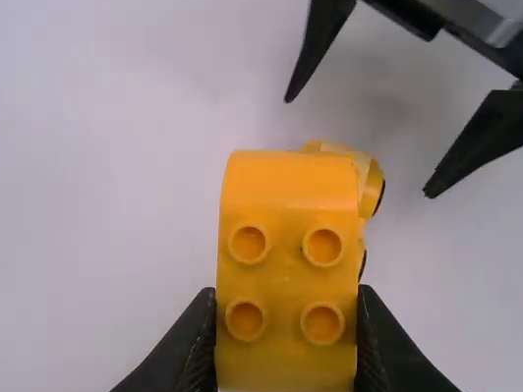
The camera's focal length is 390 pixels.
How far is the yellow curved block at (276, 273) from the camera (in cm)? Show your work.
Real size ≈ 3.2 cm
Edge pixels: (217, 271), (357, 277)
Apparent size = sqrt((357 - 217)^2 + (277 - 271)^2) = 140 px
Distance = focal length * real size / apparent size = 390 * 3.2 / 140 = 8.9 cm
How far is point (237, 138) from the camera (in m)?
0.275
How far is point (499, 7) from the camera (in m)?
0.119
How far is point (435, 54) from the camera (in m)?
0.301
